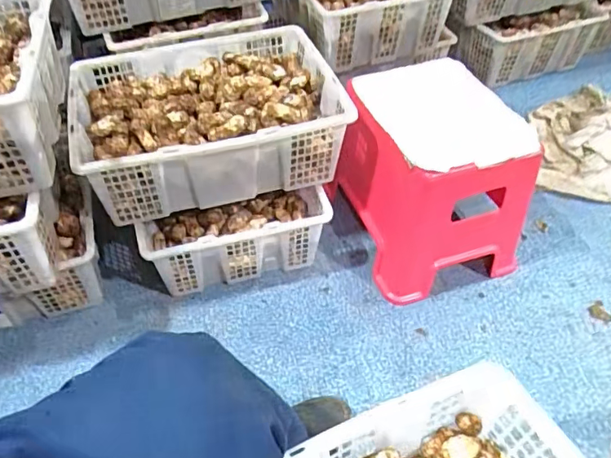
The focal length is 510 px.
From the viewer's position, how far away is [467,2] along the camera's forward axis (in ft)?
4.41

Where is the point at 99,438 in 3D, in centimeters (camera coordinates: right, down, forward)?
(-13.3, 13.6, 32.2)

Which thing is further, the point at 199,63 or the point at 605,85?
the point at 605,85

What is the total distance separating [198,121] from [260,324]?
0.39 meters

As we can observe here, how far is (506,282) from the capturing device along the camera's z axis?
1016 millimetres

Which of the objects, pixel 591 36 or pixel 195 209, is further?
pixel 591 36

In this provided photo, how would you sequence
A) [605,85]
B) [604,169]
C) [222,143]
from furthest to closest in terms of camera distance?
[605,85]
[604,169]
[222,143]

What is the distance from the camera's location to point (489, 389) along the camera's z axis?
1.818 ft

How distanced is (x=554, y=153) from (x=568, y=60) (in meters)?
0.36

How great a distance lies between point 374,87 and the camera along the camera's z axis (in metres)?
0.93

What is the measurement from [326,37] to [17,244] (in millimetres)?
806

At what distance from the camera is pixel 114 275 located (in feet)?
3.23

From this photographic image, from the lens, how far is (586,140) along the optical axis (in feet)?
4.24

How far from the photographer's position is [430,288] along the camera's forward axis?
3.214 feet

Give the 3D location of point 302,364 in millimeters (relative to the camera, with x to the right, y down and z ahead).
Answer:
(-7, 238, 896)

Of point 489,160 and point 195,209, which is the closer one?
point 489,160

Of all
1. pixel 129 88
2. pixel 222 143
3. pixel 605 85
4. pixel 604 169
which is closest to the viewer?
pixel 222 143

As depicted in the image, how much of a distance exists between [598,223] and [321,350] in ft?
2.28

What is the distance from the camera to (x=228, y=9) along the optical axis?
1.11 metres

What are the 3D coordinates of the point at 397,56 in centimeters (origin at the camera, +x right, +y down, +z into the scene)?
(22.7, -42.9, 128.5)

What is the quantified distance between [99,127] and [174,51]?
0.22 m

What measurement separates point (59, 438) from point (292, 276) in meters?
0.72

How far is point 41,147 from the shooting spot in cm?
65.3
